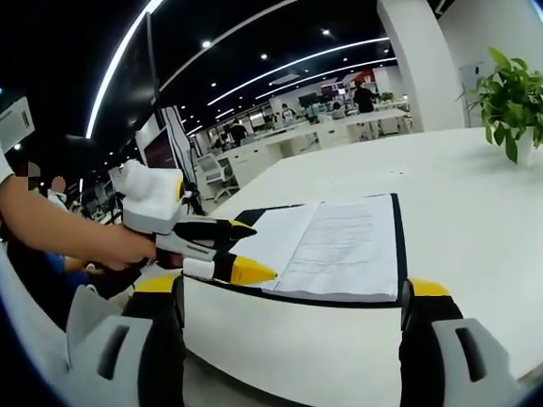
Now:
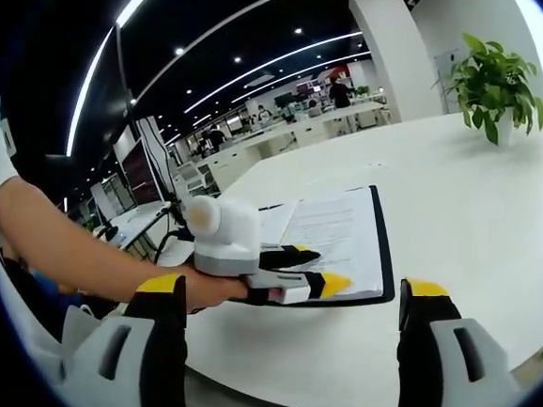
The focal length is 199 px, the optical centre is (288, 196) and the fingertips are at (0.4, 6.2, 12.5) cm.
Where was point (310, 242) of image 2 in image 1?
[330, 243]
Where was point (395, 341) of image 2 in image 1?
[398, 341]
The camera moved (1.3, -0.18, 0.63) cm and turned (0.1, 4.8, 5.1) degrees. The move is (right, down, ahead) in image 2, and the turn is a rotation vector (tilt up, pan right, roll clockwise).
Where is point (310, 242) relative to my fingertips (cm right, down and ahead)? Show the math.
Same point in image 1: (330, 243)
Lens distortion: small
Without the rotation = (330, 243) rotated by (-0.1, -4.8, -5.1) degrees = (317, 240)
Disparity in x = 317 - 310 = 7 px, too small to triangulate
Estimated depth ~ 35.0 cm
Right of the camera ~ 3.9 cm
Down from the camera ~ 8.3 cm
From the fingertips = (right, down, depth) - fingertips = (3.9, 8.3, 35.0) - (0.4, 6.2, 12.5) = (3.5, 2.1, 22.5) cm
Would closing now pinch that exact spot? no
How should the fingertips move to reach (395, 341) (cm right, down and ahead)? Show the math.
Same point in image 1: (398, 341)
Lens distortion: too large to triangulate
Estimated depth ~ 14.6 cm
Right of the camera ~ 11.4 cm
Down from the camera ~ 15.6 cm
From the fingertips = (right, down, depth) - fingertips = (11.4, 15.6, 14.6) - (0.4, 6.2, 12.5) = (11.0, 9.4, 2.1) cm
Would closing now pinch that exact spot? no
